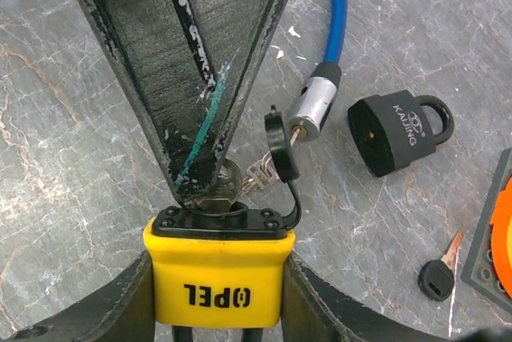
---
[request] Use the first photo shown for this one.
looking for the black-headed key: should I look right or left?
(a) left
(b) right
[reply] (b)
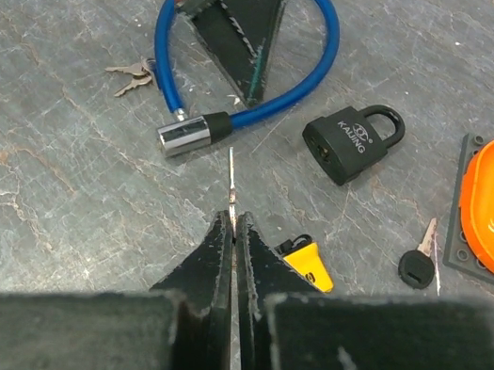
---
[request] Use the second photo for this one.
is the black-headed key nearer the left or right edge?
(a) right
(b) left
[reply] (a)
